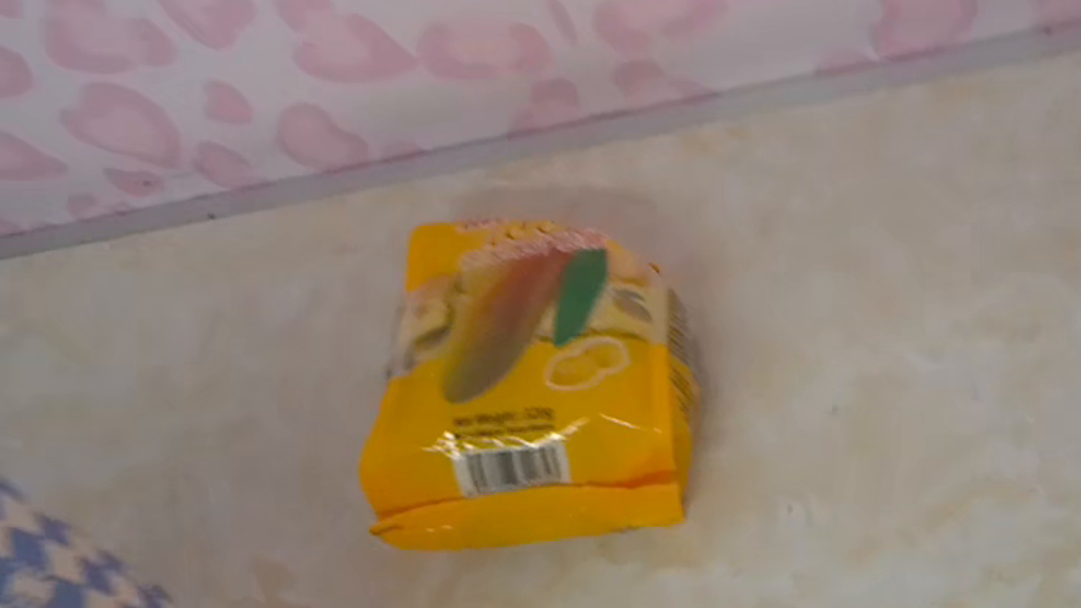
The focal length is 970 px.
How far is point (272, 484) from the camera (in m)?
0.514
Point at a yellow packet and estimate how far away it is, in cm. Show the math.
Location: (543, 395)
Edge pixels: (529, 222), (529, 542)
Span in pixels = 542 - 222 = 320 px
Real span ≈ 13.8 cm
Depth = focal length × real span / span in pixels = 970 × 13.8 / 320 = 41.8 cm
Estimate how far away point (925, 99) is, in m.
0.509
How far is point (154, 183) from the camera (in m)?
0.666
